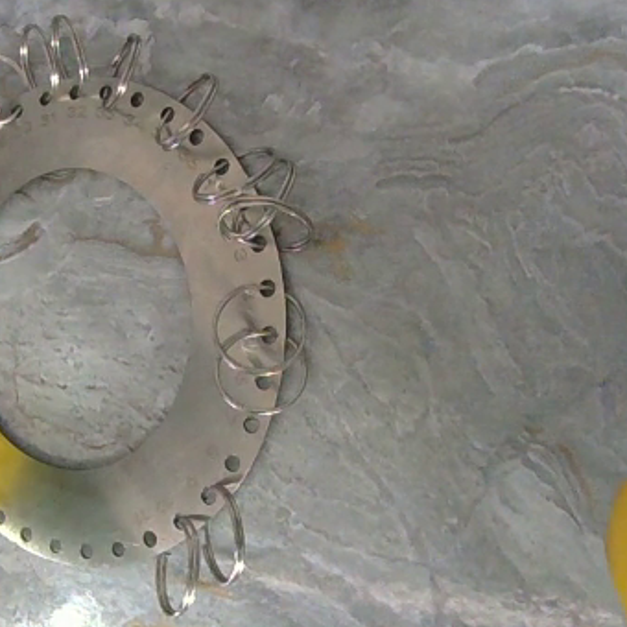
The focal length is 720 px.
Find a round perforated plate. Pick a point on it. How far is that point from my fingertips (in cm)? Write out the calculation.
Where the fingertips would meet: at (255, 522), depth ≈ 9.3 cm
Round perforated plate: at (100, 515), depth ≈ 20.2 cm
Ahead = object depth − fingertip depth = 20.2 − 9.3 = 10.9 cm
Right of the fingertips ≈ -4.2 cm
Down from the fingertips ≈ 3.9 cm
Total distance = √(ahead² + right² + down²) = √(10.9² + (-4.2)² + 3.9²) = 12.3 cm
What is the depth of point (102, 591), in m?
0.201
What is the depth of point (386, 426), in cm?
16.5
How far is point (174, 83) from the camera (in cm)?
19.7
